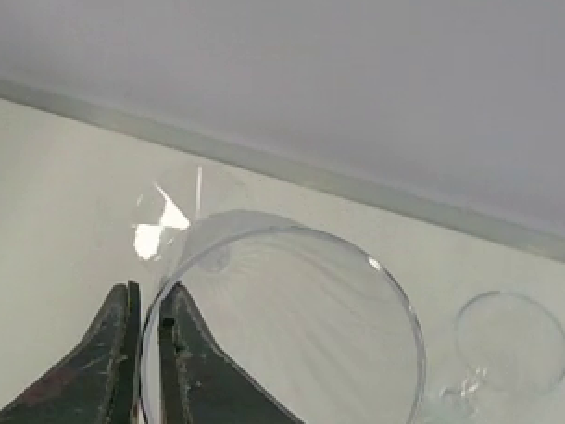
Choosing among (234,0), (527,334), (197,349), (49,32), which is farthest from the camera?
(49,32)

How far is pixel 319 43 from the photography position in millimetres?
604

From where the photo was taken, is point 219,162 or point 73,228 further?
point 219,162

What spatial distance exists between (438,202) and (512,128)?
119 millimetres

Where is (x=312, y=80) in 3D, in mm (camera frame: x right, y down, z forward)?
(24, -114, 639)

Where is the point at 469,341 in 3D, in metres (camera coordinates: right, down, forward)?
(0.153, 0.108, 0.636)

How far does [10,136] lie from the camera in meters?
0.720

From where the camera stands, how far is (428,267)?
26.47 inches

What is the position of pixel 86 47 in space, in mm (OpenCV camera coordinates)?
(-193, -162, 692)

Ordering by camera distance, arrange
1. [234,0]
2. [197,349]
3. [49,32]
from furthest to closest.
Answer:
[49,32] > [234,0] > [197,349]

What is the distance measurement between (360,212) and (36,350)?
32.1cm

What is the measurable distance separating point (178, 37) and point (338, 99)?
152 millimetres

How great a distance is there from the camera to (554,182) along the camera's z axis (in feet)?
2.151

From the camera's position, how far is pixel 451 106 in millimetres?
618

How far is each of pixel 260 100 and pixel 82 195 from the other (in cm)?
19.3

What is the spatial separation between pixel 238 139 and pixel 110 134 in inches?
5.16

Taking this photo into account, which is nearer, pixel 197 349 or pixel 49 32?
pixel 197 349

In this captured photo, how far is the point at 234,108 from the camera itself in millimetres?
699

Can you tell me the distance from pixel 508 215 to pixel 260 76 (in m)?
0.264

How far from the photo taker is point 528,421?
605 millimetres

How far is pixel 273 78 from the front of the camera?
0.653 m

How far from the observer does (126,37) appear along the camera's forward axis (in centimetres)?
66.5

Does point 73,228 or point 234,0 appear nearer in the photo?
point 234,0
